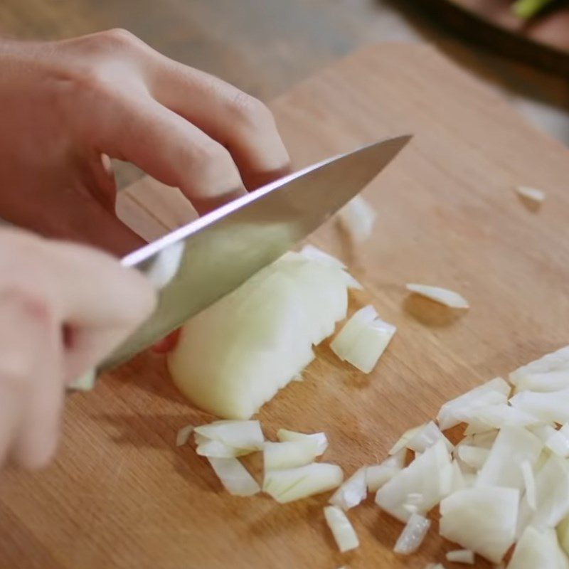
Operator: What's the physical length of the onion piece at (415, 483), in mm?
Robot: 34 mm
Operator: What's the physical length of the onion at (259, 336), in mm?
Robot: 83 mm
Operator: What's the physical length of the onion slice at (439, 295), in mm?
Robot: 29 mm
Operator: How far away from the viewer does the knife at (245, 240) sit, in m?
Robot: 0.515 m
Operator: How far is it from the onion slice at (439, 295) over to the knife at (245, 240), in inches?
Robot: 4.4 in
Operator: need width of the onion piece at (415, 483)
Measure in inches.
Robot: 0.7 in
